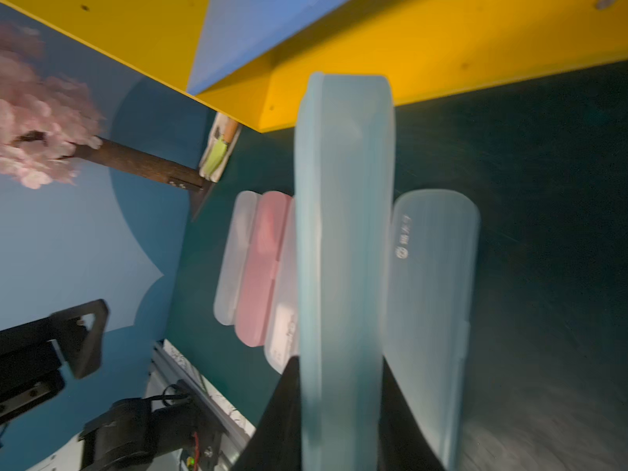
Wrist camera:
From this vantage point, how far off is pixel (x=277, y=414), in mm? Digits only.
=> 72
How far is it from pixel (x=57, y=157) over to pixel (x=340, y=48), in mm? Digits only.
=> 499
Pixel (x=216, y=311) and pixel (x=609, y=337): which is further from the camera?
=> pixel (x=216, y=311)
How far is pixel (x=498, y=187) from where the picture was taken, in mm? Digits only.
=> 214
